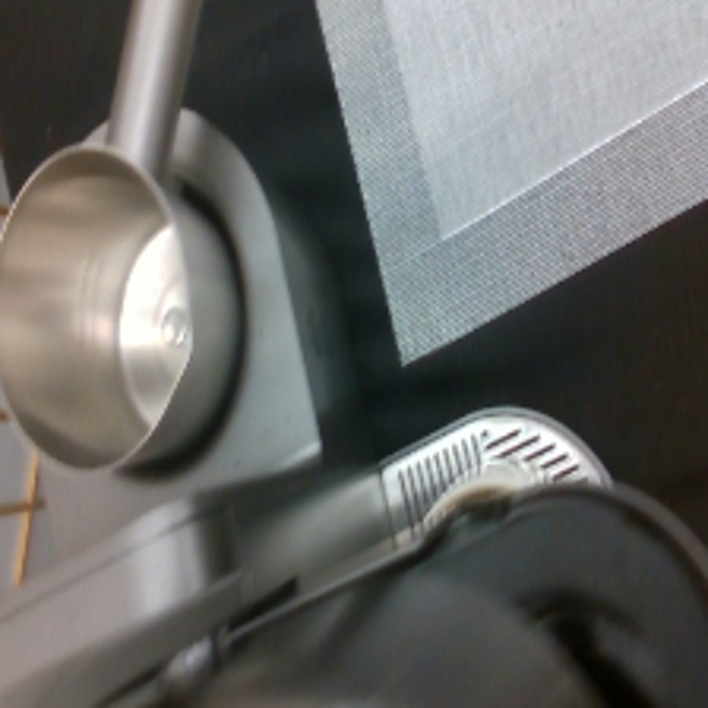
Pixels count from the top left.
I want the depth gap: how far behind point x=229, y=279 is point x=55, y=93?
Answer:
182 mm
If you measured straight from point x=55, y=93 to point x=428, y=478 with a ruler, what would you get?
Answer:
318 mm
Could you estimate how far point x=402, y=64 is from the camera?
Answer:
493 mm
